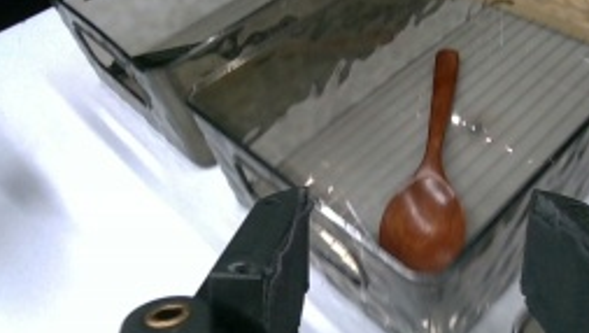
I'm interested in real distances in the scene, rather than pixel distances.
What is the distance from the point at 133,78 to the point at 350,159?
0.131 metres

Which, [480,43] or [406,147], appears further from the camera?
[480,43]

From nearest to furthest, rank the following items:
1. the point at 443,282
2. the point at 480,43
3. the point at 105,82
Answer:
the point at 443,282, the point at 480,43, the point at 105,82

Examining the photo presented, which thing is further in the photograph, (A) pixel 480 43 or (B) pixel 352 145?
(A) pixel 480 43

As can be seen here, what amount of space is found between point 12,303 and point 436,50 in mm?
300

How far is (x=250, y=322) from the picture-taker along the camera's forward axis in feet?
0.226

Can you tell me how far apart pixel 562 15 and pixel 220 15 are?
26.9 centimetres

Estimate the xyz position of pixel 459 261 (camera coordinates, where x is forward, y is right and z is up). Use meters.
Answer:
(0.157, 0.053, -0.031)

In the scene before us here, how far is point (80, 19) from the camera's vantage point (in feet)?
1.069

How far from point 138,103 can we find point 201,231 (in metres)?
0.099

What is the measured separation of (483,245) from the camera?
16.5cm

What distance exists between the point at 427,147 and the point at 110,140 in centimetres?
21.3

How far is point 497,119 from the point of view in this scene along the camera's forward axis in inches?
11.53

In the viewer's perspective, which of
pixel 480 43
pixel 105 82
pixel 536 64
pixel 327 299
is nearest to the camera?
pixel 327 299

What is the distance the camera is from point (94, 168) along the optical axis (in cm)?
34.6

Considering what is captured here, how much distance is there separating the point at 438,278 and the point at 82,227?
231mm

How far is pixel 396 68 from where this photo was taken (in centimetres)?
34.4

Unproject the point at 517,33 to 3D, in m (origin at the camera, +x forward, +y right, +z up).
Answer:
(0.343, 0.158, 0.094)

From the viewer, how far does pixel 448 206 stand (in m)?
0.238

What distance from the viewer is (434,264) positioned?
0.223 m

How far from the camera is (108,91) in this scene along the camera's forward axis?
0.400 m

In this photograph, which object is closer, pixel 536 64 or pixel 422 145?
pixel 422 145

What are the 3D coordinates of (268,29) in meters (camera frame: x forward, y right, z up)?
(0.293, -0.013, 0.077)
